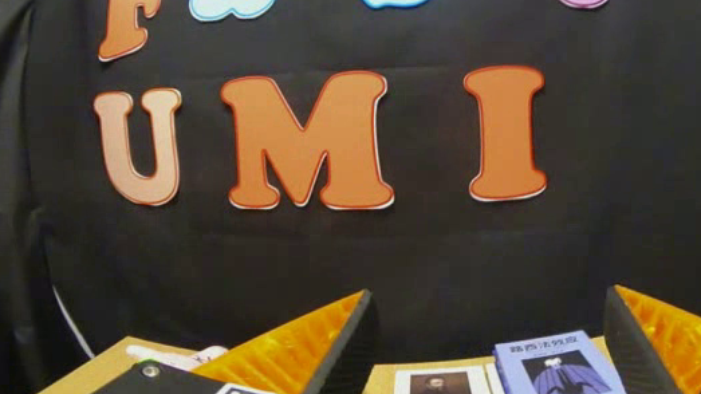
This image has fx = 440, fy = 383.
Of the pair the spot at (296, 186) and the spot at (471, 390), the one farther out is the spot at (296, 186).
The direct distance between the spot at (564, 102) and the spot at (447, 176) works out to 31 centimeters.
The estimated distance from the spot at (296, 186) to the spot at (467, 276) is 41 centimeters.
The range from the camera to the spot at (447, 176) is 88 centimeters.
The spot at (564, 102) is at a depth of 81 centimeters.
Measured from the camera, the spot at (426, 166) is 88 centimeters away.
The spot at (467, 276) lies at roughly 90 centimeters from the camera.
